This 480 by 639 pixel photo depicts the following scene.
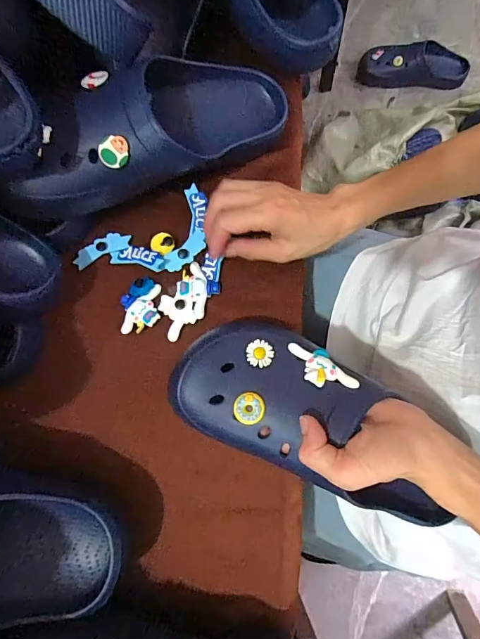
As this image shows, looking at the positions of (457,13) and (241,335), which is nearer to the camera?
(241,335)

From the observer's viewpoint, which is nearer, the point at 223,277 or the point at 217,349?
the point at 217,349

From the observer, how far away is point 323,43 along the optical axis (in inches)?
16.36

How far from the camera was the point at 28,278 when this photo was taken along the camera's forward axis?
0.39 meters

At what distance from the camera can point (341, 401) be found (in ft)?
1.02

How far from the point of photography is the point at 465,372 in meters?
0.38

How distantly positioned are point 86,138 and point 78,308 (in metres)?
0.17

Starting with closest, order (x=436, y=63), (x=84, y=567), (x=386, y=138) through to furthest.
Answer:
(x=84, y=567) < (x=386, y=138) < (x=436, y=63)

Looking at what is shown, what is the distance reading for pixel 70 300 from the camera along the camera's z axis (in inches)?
16.62

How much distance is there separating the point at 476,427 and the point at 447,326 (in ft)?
0.35

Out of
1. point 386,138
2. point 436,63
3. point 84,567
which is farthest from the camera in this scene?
point 436,63

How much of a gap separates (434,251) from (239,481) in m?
0.35

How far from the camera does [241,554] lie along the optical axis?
371mm

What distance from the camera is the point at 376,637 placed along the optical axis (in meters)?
0.91

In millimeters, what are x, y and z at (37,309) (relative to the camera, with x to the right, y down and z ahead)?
(-189, -11, 379)

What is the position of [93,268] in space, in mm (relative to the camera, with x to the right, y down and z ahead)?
(-156, -57, 425)

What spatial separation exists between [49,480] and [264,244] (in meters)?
0.28

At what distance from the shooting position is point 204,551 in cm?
36.9

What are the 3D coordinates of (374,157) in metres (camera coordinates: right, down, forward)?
(0.351, -0.425, 0.985)

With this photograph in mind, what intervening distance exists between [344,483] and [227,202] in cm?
24.3

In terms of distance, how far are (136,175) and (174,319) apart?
0.14 metres

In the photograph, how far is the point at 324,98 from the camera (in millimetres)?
1152

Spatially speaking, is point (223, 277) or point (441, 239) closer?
point (223, 277)
